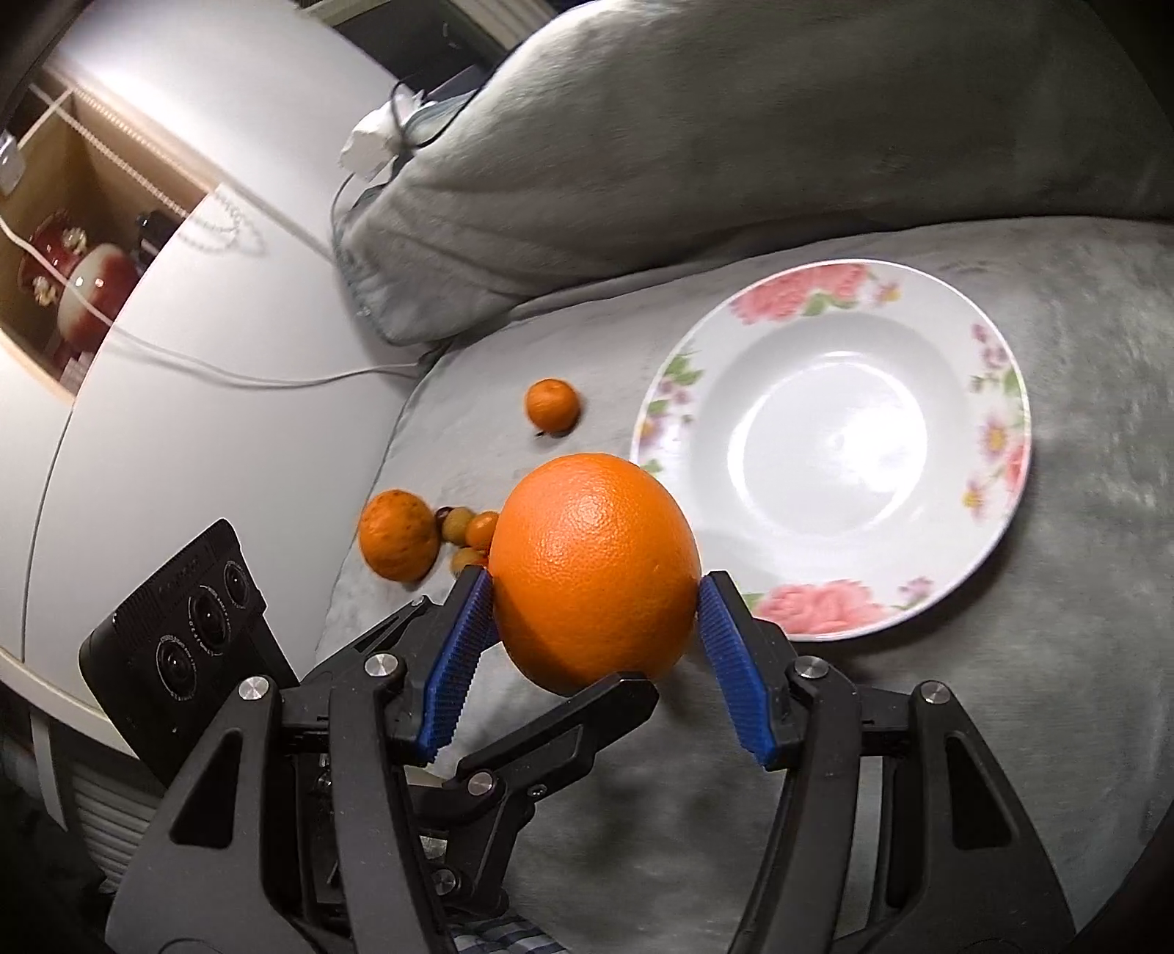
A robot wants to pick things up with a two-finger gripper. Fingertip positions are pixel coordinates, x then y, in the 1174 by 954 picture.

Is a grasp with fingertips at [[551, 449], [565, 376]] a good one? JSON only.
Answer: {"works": true}

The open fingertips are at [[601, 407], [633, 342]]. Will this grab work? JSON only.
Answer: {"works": false, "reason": "misses"}

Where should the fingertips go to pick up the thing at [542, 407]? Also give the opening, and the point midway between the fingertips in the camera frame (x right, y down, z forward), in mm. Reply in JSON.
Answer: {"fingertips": [[532, 443], [585, 378]], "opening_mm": 58, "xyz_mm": [-22, -36, 310]}

